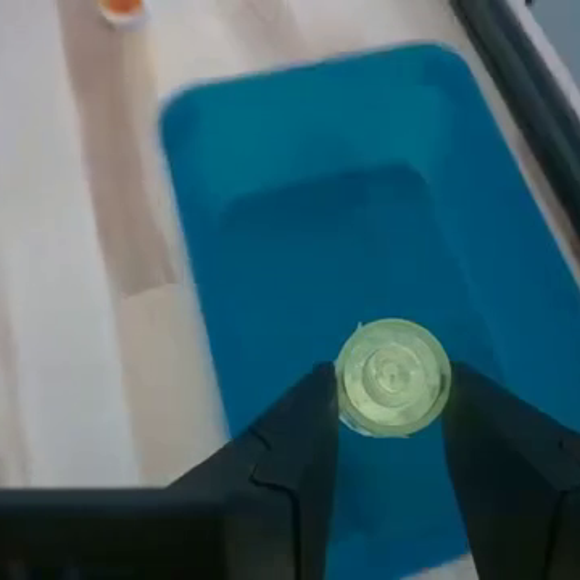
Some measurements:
Estimate the width of the yellow bottle: is it below 50 mm? True or false?
True
does moving the yellow bottle to the basket located at <308, 194> mean bringing it closer to the camera or farther from the camera?
Farther
Image-space vertical direction needed to move the basket located at <308, 194> onto the yellow bottle: up or down?
Down
Should the yellow bottle go left or right if it is to be horizontally centred in this photo?
Left
